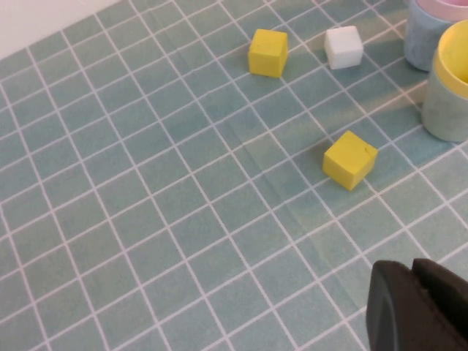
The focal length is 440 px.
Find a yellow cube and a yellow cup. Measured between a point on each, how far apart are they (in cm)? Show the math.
Yellow cube: pixel (349, 159), depth ≈ 41.4 cm
Yellow cup: pixel (450, 58), depth ≈ 41.3 cm
Difference across the image ≈ 13.0 cm
Depth difference = 41.4 - 41.3 = 0.1 cm
Distance = √(difference across the image² + depth difference²) = √(13.0² + 0.1²) = 13.0 cm
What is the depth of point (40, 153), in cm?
50.6
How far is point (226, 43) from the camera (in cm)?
55.1
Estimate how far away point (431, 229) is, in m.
0.414
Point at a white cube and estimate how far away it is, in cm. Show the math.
Pixel: (344, 44)
Opposite edges: (340, 28), (347, 67)
Size in pixels = √((347 - 340)² + (67 - 28)²) = 40 px
Real size ≈ 4.3 cm
Distance = focal length × real size / size in pixels = 440 × 4.3 / 40 = 47.3 cm
